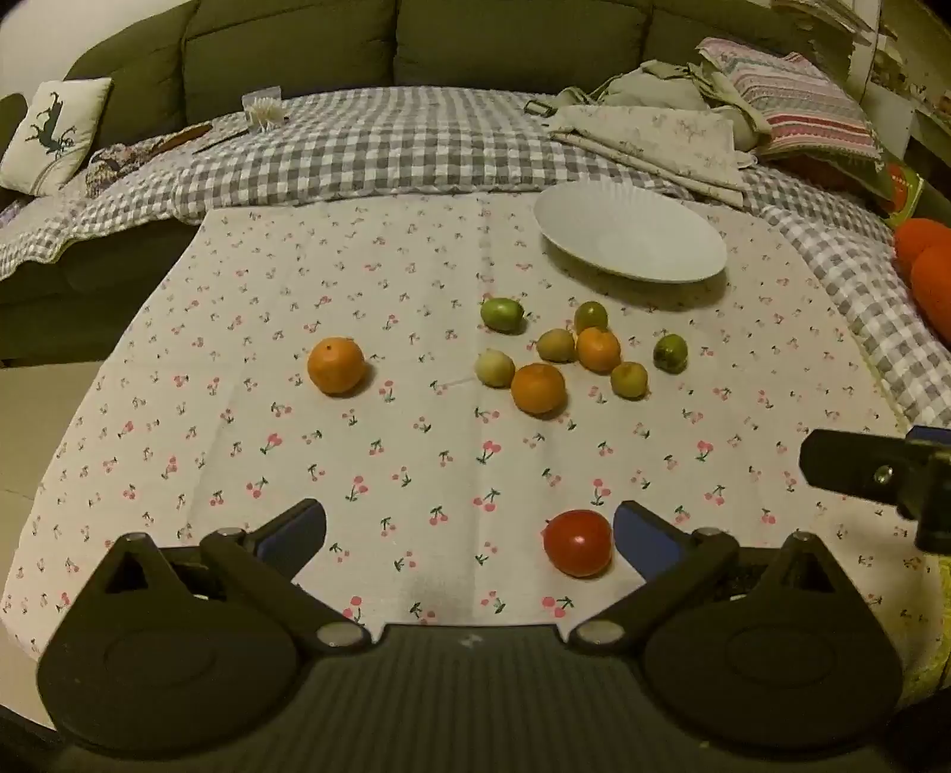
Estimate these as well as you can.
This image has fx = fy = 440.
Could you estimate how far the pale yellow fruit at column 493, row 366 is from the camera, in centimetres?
30.6
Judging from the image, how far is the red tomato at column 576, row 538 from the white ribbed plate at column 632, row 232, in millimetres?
378
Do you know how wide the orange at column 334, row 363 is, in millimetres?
41
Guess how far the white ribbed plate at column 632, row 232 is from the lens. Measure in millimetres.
456
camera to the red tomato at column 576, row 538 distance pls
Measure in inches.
8.5
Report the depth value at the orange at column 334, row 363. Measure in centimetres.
29.6
